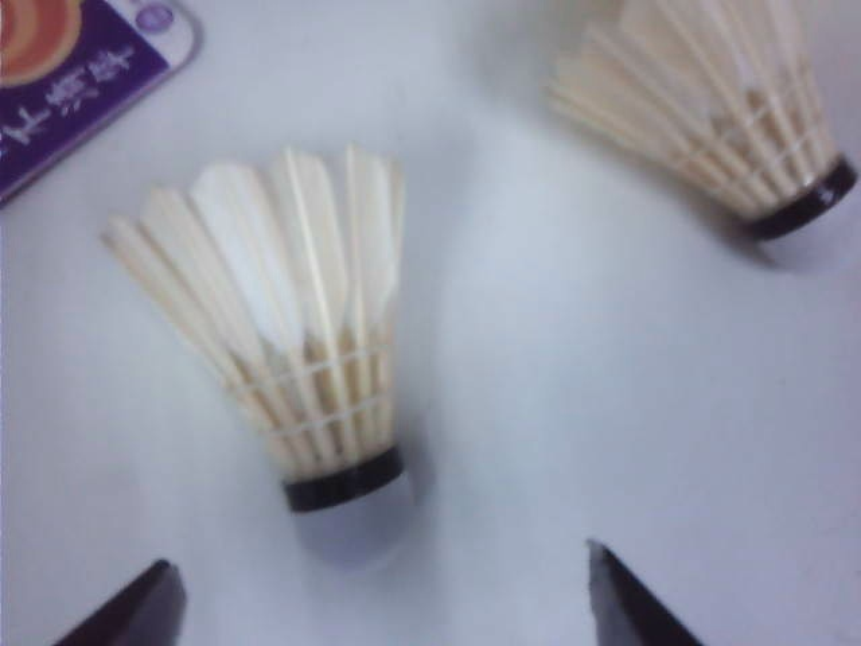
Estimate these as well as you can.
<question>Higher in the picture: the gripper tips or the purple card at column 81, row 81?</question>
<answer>In the picture, the purple card at column 81, row 81 appears higher than the gripper tips.</answer>
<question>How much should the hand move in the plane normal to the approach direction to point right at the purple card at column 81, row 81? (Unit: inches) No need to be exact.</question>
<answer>Shift 4 inches left and 2 inches up.</answer>
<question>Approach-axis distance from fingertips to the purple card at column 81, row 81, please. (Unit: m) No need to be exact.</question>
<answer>0.12 meters forward.</answer>
